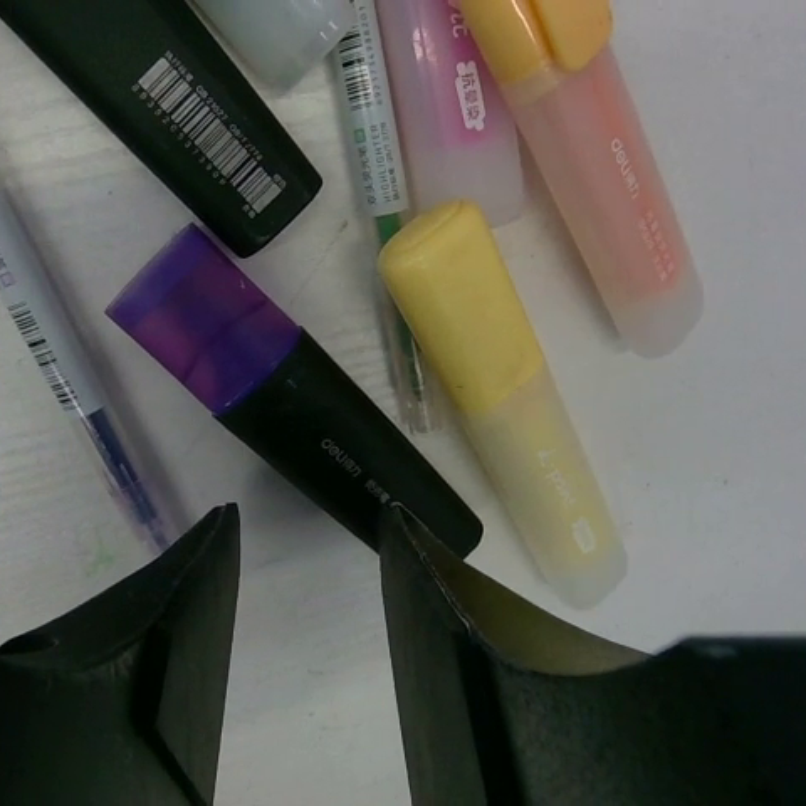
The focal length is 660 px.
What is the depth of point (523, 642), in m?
0.08
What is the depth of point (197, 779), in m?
0.10
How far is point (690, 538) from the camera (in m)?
0.20
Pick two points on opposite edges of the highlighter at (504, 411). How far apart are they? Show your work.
Real size ≈ 2.2 cm
Edge pixels: (466, 431), (554, 387)
Size in pixels = √((554 − 466)² + (431 − 387)²) = 98 px
